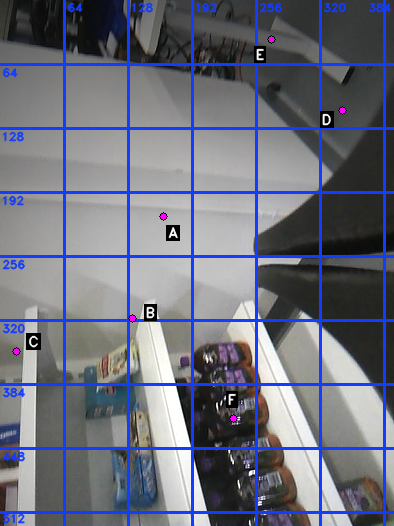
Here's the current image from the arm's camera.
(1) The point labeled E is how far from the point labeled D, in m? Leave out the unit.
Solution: 0.42
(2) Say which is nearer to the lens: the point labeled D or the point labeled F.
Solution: point labeled F
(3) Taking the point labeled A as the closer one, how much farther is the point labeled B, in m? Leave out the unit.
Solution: 0.27
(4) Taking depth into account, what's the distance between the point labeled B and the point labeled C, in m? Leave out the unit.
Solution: 0.41
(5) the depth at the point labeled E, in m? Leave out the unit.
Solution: 1.60
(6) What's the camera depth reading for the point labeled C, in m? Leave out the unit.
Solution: 1.42
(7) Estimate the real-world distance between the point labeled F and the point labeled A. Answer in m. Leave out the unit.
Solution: 0.58
